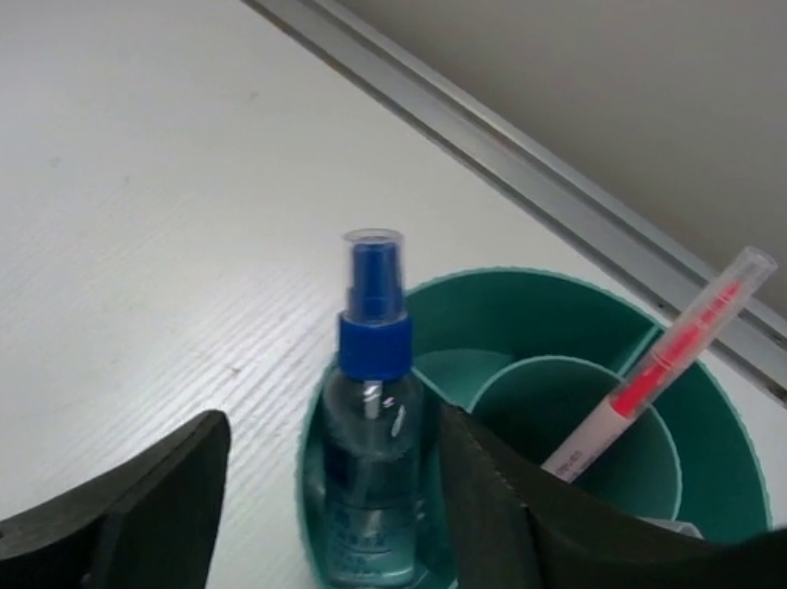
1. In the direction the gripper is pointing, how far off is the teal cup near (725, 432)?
About 0.8 inches, forward only.
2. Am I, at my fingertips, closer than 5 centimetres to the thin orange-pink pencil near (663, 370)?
no
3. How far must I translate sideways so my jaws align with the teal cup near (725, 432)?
Approximately 4.8 inches right.
